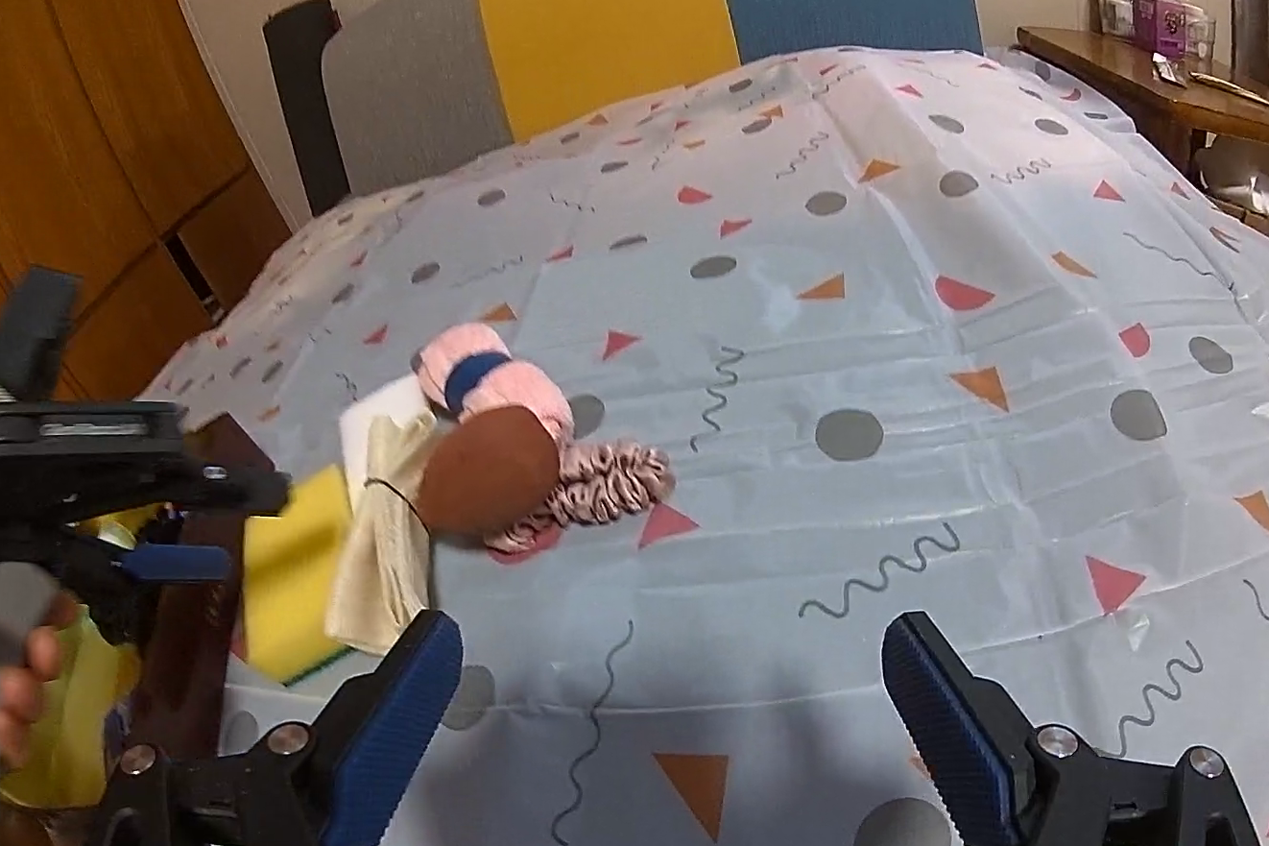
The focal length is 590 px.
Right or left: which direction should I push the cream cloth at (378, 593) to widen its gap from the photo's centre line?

Left.

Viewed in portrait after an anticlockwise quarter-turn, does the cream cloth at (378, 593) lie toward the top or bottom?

Bottom.

